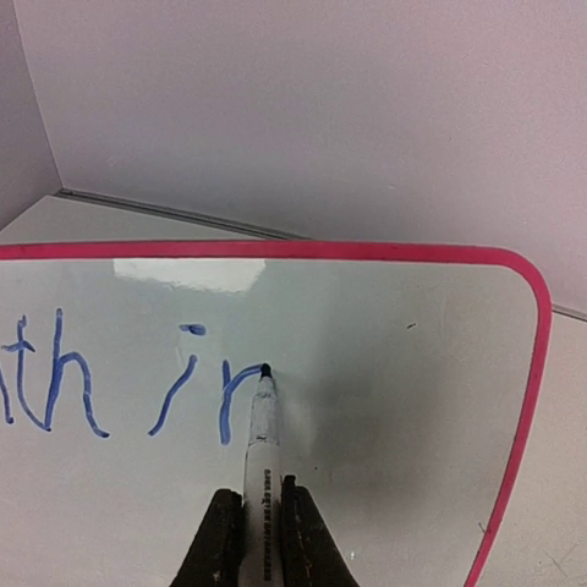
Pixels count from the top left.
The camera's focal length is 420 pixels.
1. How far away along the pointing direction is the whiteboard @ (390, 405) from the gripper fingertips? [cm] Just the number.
4.3
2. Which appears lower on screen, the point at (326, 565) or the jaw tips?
the point at (326, 565)
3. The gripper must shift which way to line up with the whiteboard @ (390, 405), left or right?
right
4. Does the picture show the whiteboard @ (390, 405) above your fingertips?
yes
